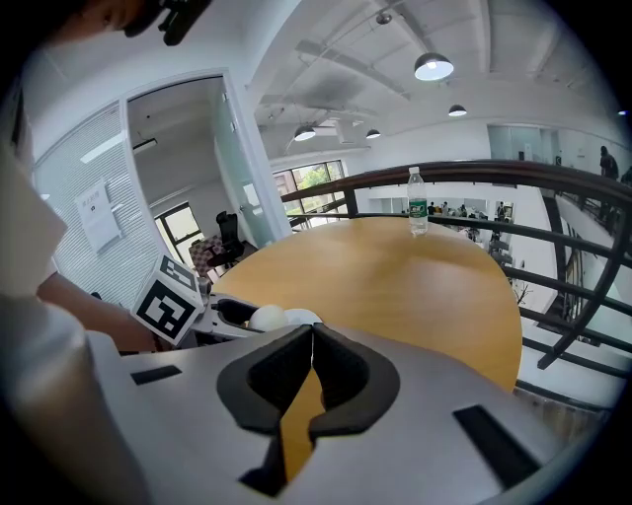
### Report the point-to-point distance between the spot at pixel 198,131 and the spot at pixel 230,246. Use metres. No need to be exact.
Best guess: 3.26 meters.

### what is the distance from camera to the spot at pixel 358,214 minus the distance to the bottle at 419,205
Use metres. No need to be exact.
Roughly 0.47 meters.

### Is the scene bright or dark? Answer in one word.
Bright

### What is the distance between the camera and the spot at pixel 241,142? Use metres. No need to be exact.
I'd estimate 1.07 meters.

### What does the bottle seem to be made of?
It seems to be made of clear plastic.

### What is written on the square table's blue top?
The tabletop is rounded and light brown, not square and blue.

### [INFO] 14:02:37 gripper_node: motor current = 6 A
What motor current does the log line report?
6 A

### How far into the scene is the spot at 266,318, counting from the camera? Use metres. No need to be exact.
About 0.22 meters.

